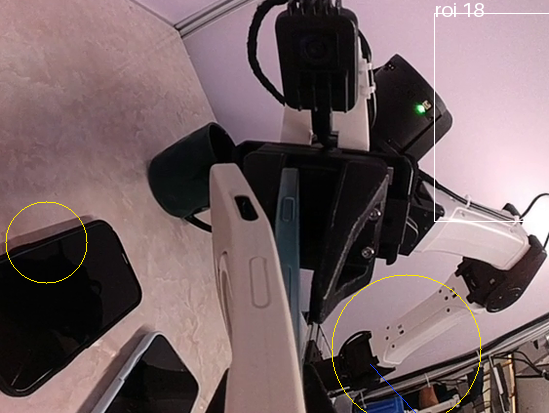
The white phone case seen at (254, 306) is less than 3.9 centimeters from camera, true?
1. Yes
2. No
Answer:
2
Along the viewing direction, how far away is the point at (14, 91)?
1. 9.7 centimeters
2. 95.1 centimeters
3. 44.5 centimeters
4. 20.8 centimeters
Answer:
4
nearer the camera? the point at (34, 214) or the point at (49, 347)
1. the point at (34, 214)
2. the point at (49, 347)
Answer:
2
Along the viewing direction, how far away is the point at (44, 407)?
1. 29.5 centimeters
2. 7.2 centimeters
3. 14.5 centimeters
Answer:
3
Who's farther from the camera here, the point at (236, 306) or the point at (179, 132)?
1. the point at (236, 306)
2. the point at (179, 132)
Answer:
2
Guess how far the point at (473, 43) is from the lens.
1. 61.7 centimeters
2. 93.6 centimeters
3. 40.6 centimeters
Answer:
1
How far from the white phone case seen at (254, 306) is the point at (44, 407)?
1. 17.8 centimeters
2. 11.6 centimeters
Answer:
1
